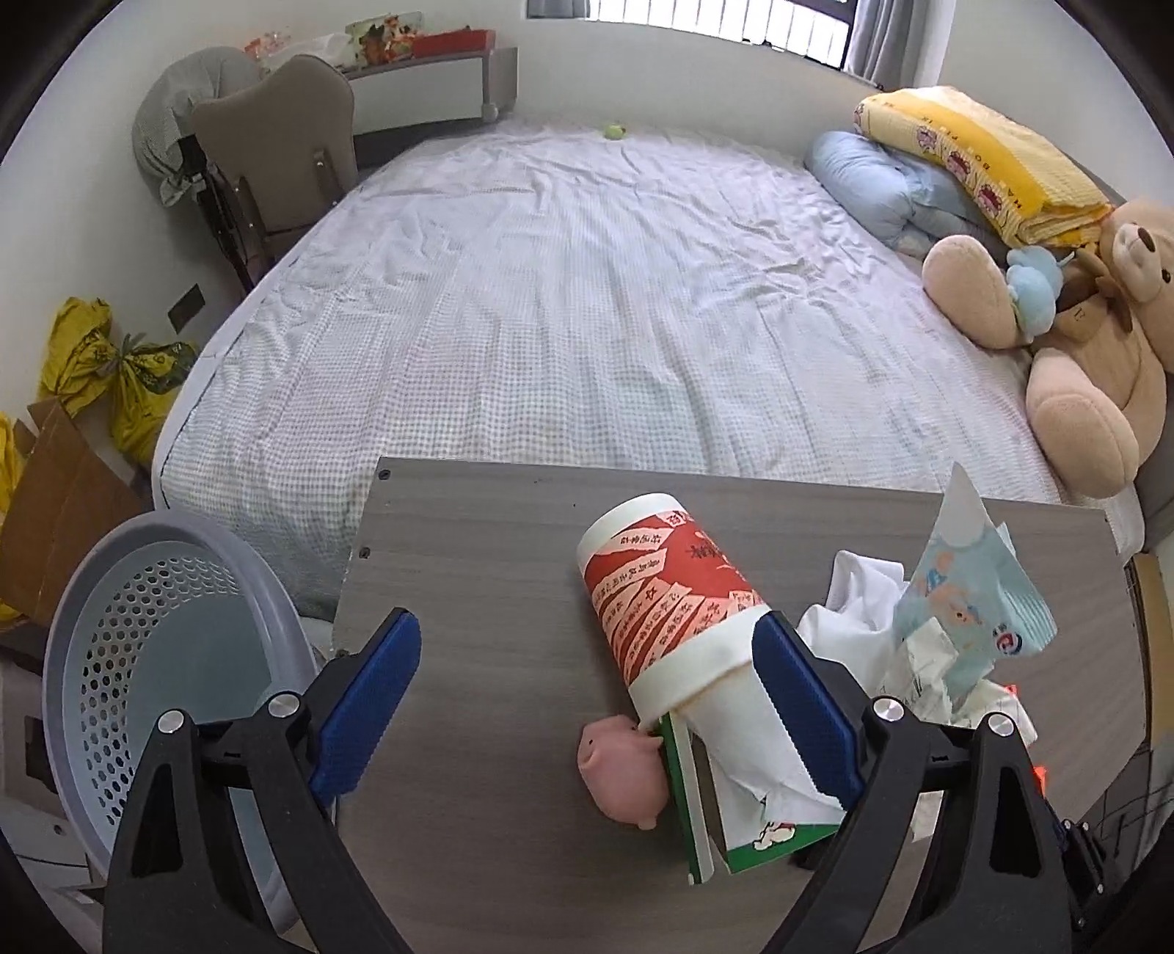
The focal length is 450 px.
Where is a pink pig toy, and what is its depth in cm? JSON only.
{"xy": [621, 770], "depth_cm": 14.9}
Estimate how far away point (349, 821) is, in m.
0.143
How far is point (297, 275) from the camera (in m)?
0.510
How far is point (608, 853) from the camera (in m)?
0.148
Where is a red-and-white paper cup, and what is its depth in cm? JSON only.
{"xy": [679, 614], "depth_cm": 14.7}
